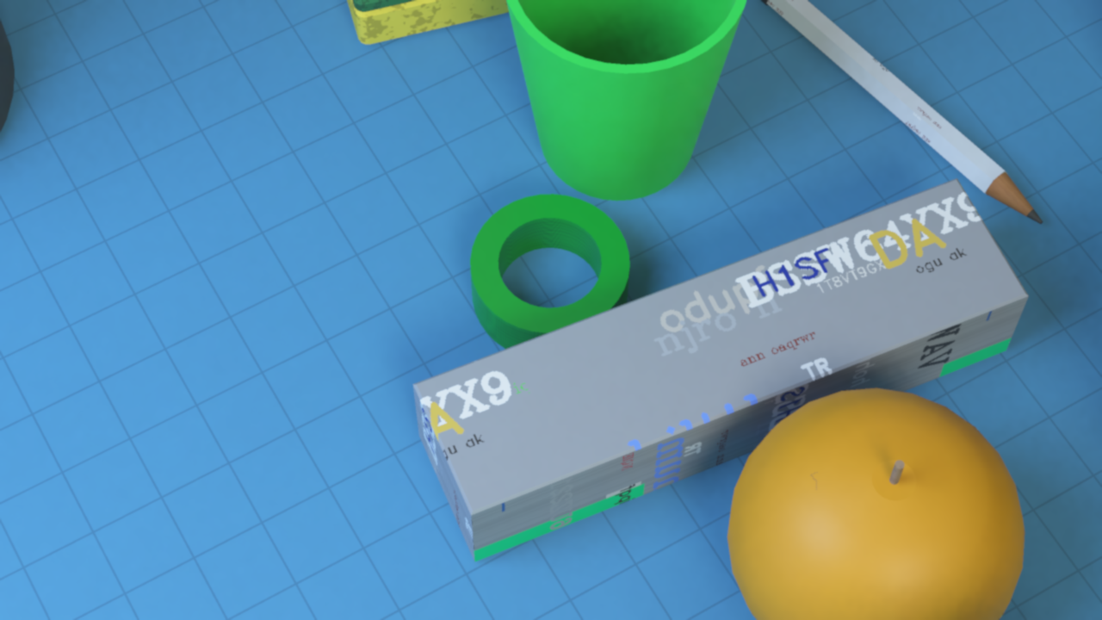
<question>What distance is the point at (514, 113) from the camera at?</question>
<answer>About 28.1 inches</answer>
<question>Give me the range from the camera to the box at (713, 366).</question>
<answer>About 24.7 inches</answer>
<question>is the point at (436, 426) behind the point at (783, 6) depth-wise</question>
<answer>No</answer>
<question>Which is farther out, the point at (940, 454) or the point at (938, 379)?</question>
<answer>The point at (938, 379)</answer>
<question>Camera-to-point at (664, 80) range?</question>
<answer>About 24.5 inches</answer>
